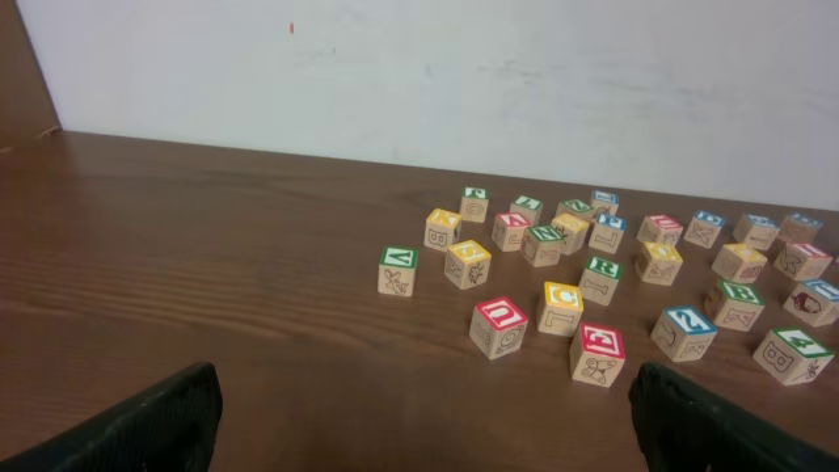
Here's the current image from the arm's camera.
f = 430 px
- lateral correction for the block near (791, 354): right
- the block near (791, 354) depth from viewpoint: 31 centimetres
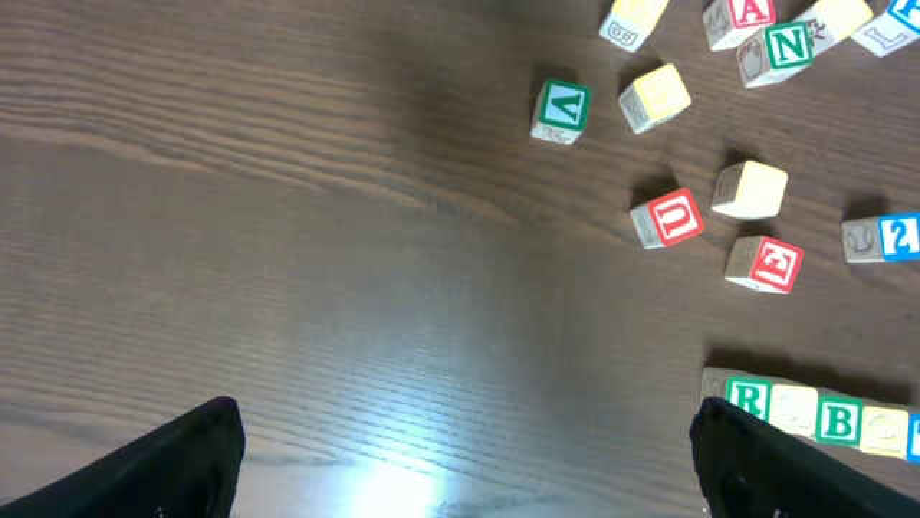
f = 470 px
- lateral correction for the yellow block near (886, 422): right
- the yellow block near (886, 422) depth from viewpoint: 30 centimetres
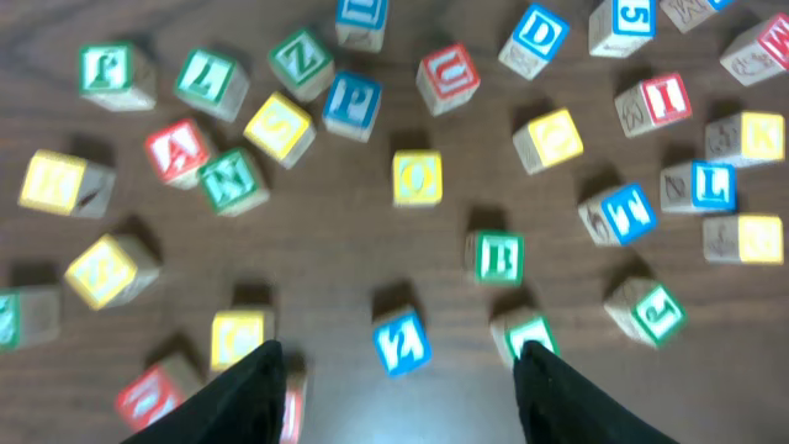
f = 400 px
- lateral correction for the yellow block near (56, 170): left
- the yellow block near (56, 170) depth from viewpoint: 23 centimetres
